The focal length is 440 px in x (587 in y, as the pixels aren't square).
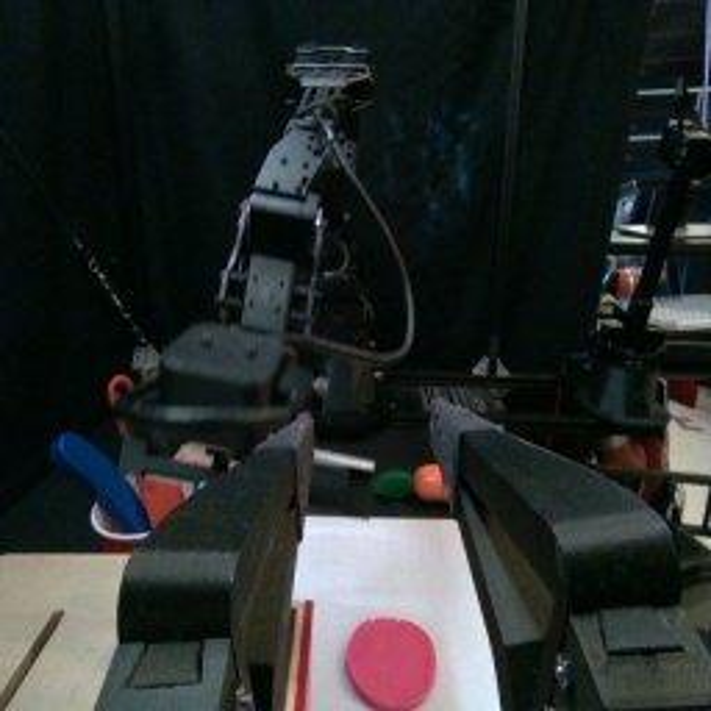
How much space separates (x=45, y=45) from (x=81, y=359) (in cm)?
37.4

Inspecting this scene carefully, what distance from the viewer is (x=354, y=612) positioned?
0.390 m

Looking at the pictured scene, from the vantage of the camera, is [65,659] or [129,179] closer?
[65,659]

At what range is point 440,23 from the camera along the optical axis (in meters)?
0.760

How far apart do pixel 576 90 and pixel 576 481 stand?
0.854 meters

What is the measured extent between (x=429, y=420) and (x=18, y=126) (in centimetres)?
69.7

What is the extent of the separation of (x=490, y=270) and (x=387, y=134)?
276 mm

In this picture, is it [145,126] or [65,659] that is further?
[145,126]

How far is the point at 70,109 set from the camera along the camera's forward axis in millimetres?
720

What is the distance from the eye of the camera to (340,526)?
0.487 meters

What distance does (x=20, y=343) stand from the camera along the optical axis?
2.052 feet

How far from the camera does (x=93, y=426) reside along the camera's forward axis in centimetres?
73.4

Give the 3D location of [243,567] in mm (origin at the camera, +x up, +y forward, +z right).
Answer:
(-28, 78, -21)

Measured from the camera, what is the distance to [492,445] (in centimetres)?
10.6

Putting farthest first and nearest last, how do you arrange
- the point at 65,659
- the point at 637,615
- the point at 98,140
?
1. the point at 98,140
2. the point at 65,659
3. the point at 637,615

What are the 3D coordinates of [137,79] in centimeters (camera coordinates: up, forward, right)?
(40.1, 81.3, -41.9)

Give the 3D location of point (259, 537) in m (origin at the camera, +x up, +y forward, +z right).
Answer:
(-0.027, 0.088, -0.020)

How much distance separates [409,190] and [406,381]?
0.274m

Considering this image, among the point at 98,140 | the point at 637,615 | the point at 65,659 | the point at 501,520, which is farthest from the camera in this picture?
the point at 98,140

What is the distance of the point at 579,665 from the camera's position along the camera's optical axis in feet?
0.222

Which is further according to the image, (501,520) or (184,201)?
(184,201)

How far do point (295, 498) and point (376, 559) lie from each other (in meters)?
0.347

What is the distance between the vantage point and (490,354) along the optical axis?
0.868m
